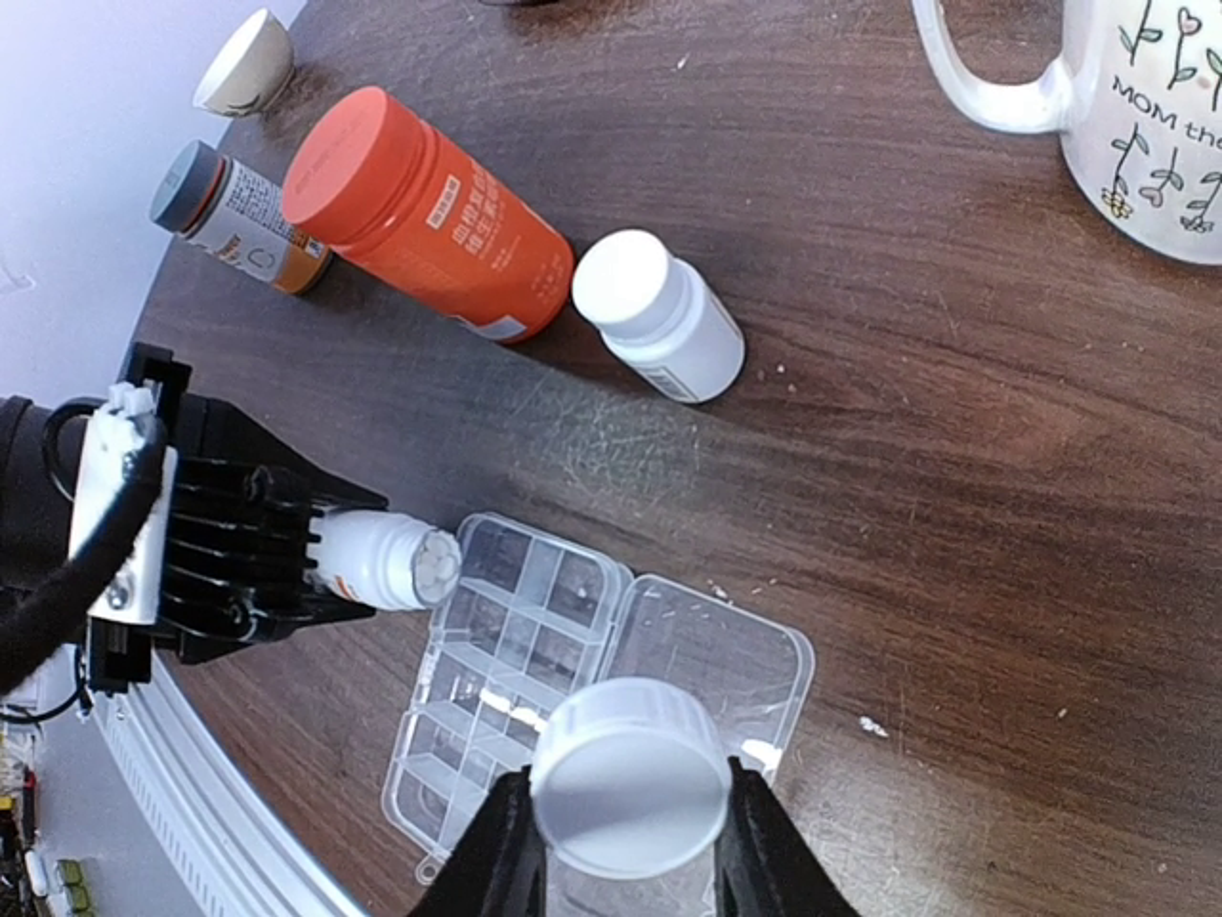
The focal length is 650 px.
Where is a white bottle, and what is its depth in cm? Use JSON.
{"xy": [655, 310], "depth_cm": 16.3}
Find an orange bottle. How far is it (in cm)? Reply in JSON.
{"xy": [379, 186], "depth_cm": 16.9}
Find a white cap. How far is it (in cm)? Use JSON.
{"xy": [631, 772], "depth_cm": 8.1}
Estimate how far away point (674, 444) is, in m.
0.21
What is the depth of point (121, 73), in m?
0.48
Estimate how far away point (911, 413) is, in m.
0.18
